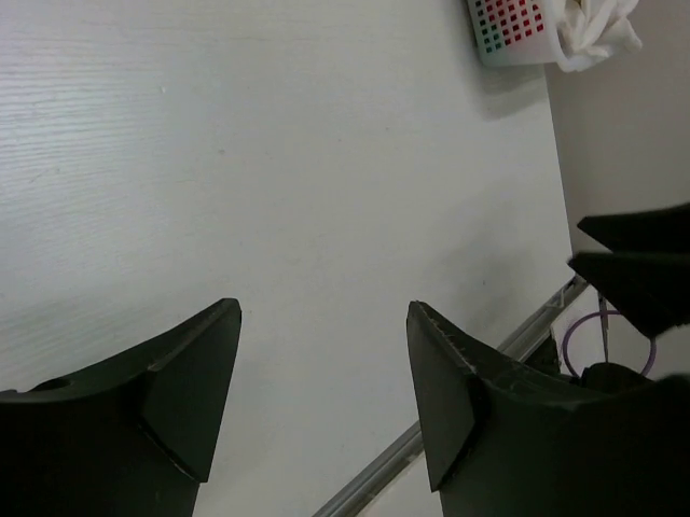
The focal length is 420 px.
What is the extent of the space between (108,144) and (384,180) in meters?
0.244

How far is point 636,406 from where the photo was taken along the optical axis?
39mm

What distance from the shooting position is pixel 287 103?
33.9 centimetres

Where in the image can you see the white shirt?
(592, 26)

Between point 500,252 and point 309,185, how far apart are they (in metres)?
0.318

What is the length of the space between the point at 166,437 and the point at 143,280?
199mm

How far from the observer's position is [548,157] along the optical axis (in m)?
0.654

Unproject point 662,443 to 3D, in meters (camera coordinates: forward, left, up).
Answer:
(0.036, -0.028, -0.016)

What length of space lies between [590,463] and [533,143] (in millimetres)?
661

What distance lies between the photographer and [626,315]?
0.326 metres

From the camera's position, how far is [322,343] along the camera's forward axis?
0.362 metres

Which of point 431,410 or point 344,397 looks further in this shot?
point 344,397

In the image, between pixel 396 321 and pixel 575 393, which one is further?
pixel 396 321

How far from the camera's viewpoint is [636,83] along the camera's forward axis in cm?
60.7

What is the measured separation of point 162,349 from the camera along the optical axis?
0.097 metres

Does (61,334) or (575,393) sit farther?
(61,334)

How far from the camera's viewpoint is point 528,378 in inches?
3.14

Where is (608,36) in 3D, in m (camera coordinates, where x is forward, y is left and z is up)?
(0.558, -0.362, 0.302)
